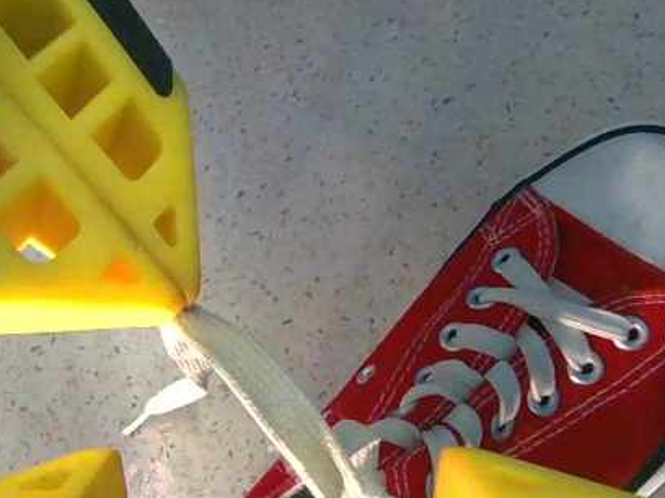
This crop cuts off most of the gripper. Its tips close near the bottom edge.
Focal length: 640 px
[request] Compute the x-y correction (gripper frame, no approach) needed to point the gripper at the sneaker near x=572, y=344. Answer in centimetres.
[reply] 8.5 right, then 3.4 down
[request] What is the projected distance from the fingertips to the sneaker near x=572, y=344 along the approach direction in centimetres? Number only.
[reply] 8.3
